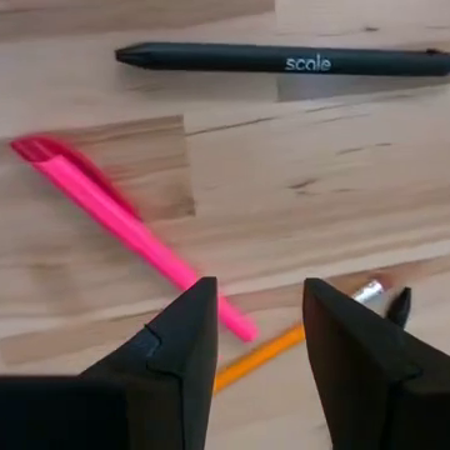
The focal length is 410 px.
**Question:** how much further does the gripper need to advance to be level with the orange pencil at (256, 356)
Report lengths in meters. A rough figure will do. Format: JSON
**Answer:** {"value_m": 0.08}

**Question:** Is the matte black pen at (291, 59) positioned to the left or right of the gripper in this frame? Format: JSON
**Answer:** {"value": "right"}

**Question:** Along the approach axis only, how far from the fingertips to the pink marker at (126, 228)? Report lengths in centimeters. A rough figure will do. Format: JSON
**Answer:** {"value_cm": 6}

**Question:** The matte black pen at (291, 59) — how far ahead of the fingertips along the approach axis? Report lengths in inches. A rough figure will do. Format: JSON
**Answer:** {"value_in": 3}

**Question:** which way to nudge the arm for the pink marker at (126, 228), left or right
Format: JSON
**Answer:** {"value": "left"}

